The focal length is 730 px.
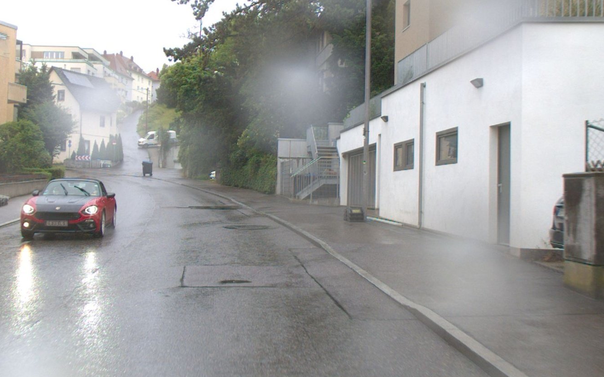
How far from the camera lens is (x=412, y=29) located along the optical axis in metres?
28.9

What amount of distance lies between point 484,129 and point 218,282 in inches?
262

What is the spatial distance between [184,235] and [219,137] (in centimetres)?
3260

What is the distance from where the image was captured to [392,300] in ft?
28.2

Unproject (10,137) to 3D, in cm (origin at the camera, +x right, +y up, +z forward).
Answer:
(-1634, 271, 4018)

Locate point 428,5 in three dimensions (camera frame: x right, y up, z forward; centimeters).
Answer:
(463, 640, 2692)

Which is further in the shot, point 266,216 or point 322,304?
point 266,216

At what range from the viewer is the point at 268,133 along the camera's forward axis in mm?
39503

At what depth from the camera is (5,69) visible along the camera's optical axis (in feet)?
162

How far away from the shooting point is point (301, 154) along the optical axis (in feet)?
126

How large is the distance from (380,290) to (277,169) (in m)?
29.2

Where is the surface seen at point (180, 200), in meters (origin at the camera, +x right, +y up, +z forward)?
(-5.59, -0.51, 33.50)

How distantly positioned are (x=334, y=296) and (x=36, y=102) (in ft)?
188

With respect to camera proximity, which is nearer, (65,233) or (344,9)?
(65,233)

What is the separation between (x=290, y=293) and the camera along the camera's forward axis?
30.0ft

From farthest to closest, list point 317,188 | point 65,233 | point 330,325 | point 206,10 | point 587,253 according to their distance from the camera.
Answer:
1. point 206,10
2. point 317,188
3. point 65,233
4. point 587,253
5. point 330,325

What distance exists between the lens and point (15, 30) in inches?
2170

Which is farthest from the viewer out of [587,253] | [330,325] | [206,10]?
[206,10]

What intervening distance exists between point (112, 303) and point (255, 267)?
354 centimetres

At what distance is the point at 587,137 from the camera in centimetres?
1164

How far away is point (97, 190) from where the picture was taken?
15853mm

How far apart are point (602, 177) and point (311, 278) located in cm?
410

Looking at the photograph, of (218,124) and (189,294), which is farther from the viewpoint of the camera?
(218,124)
